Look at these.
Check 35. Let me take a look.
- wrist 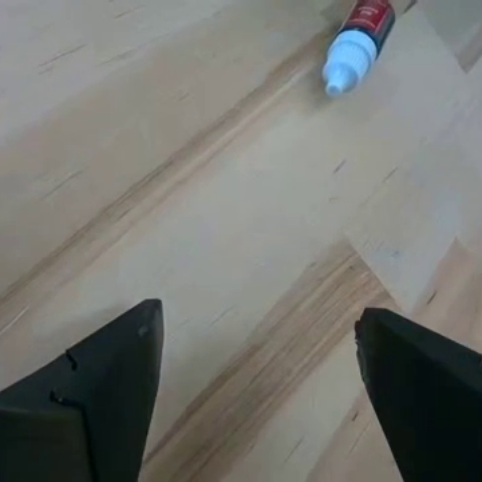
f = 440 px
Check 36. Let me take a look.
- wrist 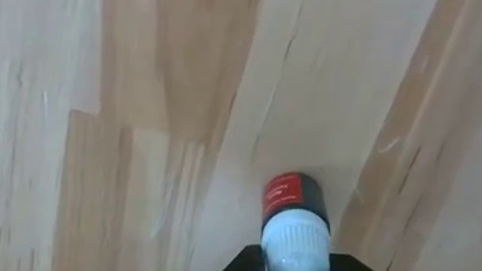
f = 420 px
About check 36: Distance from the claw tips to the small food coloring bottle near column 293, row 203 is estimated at 0.7 inches.
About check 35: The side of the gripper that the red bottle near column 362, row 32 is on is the right.
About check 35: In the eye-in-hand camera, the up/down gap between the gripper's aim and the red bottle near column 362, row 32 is 3.0 inches up.
